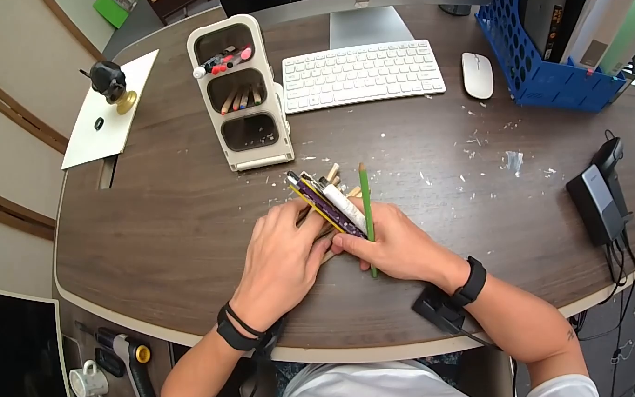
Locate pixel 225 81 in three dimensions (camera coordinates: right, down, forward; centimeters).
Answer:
(-14.8, -18.4, 41.3)

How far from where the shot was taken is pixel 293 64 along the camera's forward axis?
19.30 inches

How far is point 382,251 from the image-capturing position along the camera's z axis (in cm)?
31.1

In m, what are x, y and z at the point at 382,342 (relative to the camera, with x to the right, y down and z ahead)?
(0.086, 0.200, 0.351)

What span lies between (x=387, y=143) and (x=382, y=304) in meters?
0.24

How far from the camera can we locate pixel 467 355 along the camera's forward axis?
0.51 m

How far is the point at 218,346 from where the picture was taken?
30.1 centimetres

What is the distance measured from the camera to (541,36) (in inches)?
11.10

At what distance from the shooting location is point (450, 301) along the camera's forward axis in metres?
0.30

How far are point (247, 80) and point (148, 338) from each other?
61.9 centimetres

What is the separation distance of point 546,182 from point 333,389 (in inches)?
18.24

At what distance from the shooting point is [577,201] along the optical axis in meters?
0.34

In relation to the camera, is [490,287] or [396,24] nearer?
[490,287]

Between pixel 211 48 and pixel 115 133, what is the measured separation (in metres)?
0.39

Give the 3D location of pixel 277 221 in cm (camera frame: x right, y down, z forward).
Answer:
(-5.0, 2.8, 34.9)

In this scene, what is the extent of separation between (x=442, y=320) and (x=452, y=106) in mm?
346

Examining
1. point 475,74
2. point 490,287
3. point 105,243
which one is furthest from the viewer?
point 105,243

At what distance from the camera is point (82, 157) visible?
1.889 feet

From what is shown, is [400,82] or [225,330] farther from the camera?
[400,82]

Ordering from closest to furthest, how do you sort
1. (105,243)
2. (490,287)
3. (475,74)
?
(490,287) < (475,74) < (105,243)

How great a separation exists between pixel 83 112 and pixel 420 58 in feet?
3.15

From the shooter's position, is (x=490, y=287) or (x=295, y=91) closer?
(x=490, y=287)

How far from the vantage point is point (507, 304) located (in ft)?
0.85
